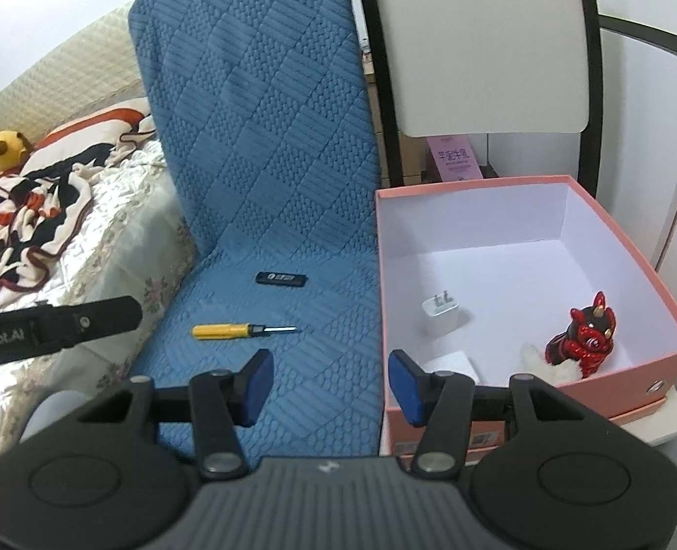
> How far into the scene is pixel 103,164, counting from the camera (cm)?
Roughly 72.5 cm.
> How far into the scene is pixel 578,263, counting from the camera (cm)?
Roughly 43.0 cm.
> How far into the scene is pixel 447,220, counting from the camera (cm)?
Roughly 47.8 cm.
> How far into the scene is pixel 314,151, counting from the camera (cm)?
Roughly 48.7 cm.
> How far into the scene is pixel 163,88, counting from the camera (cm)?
Roughly 44.1 cm.
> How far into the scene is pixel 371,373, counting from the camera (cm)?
Roughly 41.1 cm.
